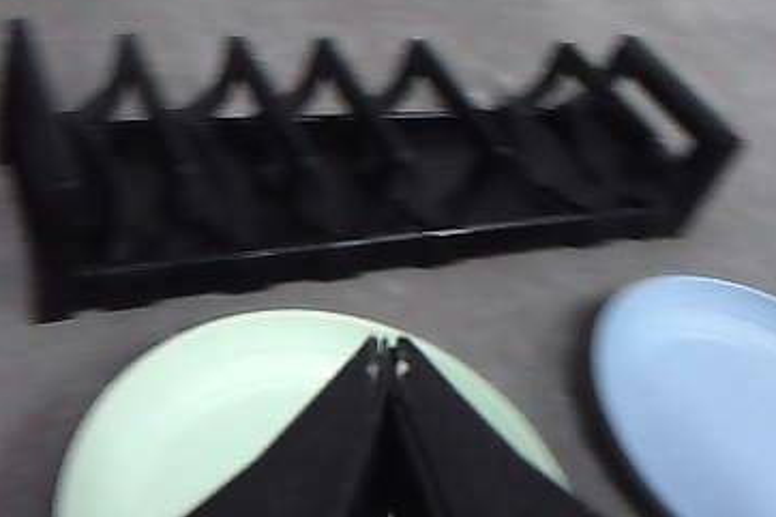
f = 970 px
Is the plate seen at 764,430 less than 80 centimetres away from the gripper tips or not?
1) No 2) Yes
2
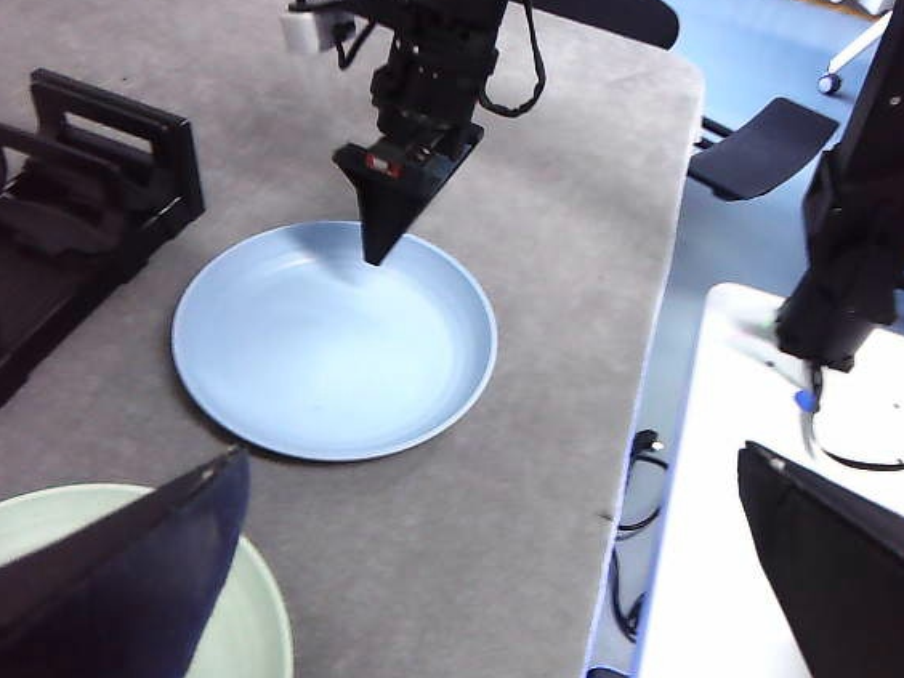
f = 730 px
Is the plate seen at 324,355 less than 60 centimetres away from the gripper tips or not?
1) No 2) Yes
2
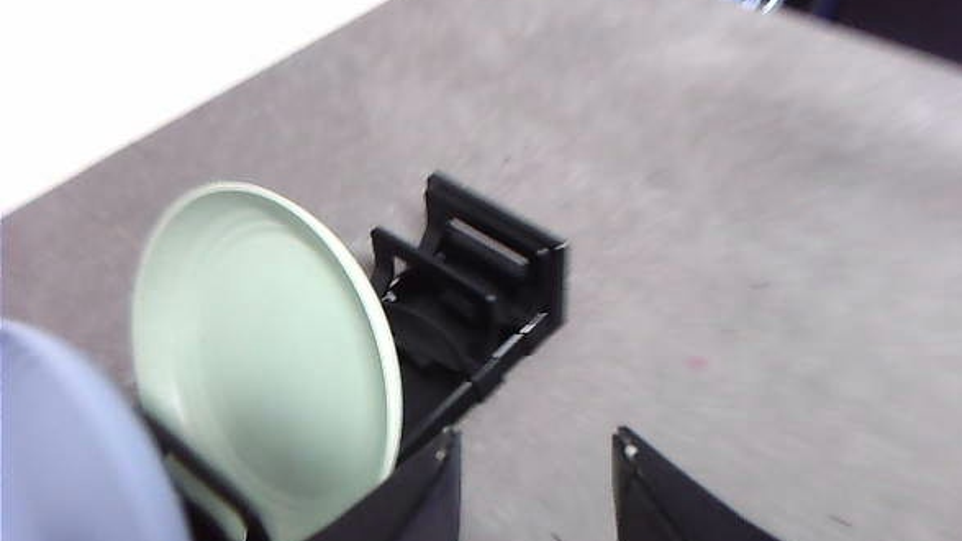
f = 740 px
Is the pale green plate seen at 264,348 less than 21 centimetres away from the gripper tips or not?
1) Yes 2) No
2
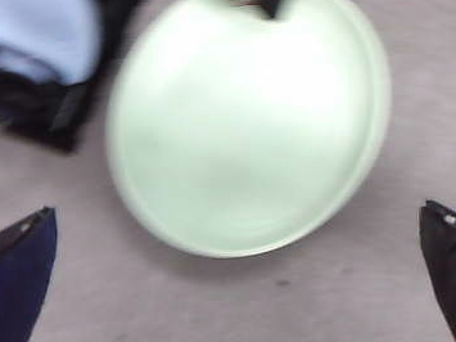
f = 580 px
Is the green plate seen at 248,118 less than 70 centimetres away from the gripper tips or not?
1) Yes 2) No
1
